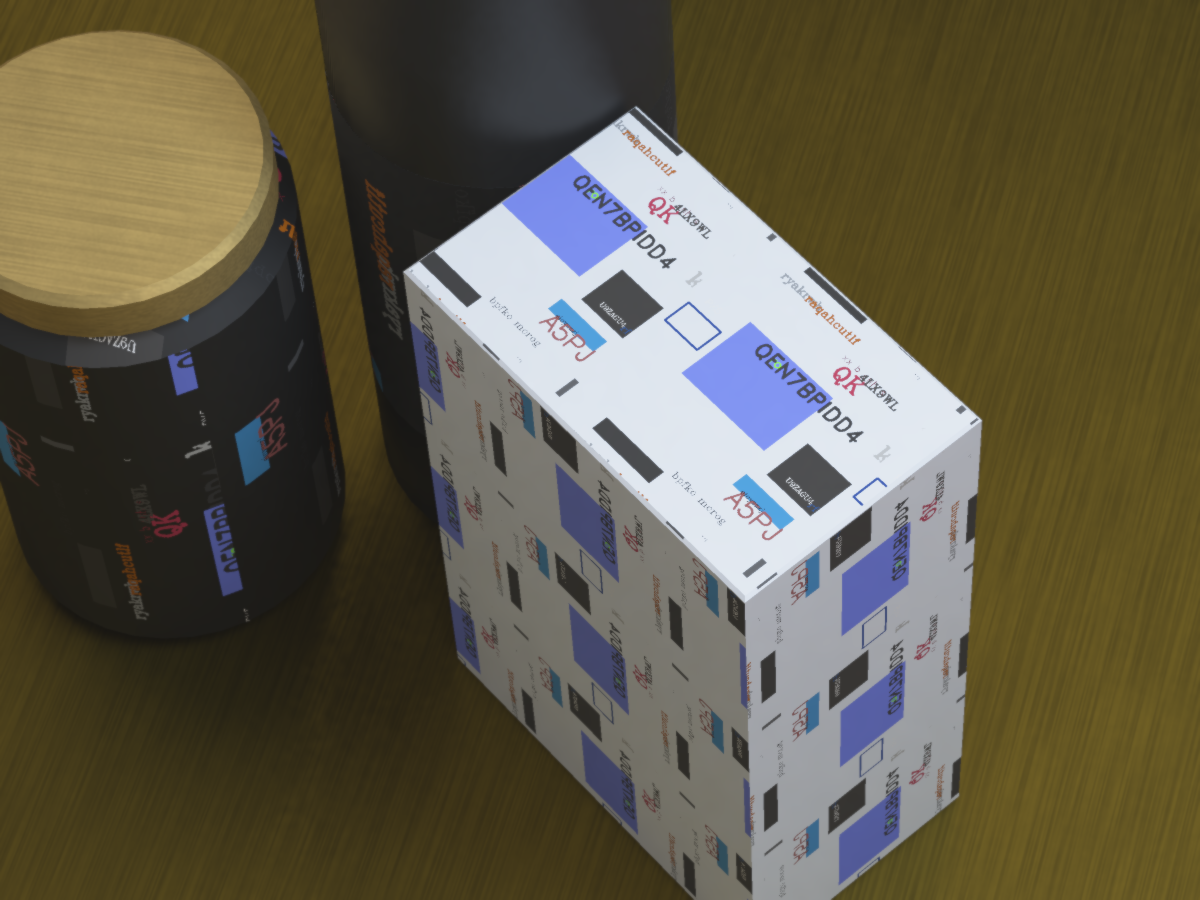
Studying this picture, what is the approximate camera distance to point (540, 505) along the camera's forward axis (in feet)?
2.955

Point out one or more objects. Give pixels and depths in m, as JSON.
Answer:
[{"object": "box", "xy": [698, 520], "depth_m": 0.846}]

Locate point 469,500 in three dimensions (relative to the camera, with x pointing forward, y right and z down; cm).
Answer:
(93.8, -2.9, 1.1)

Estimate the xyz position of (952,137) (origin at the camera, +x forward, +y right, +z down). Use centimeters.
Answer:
(109.5, 9.0, -8.0)

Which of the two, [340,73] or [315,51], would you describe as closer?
[340,73]

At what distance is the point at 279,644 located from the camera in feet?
3.356

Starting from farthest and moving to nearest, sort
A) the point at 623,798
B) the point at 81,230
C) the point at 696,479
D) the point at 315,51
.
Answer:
the point at 315,51
the point at 623,798
the point at 81,230
the point at 696,479

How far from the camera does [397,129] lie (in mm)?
899

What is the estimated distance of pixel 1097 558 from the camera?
1026 mm

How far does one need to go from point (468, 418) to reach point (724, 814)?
10.4 cm

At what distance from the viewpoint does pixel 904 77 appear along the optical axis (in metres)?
1.106

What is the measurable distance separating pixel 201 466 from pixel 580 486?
0.399 ft

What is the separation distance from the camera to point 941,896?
3.214 feet

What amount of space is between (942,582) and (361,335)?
223mm

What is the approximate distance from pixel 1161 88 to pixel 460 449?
0.267m

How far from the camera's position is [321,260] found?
108.3cm

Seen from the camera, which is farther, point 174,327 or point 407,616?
point 407,616

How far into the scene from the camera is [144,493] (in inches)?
37.92
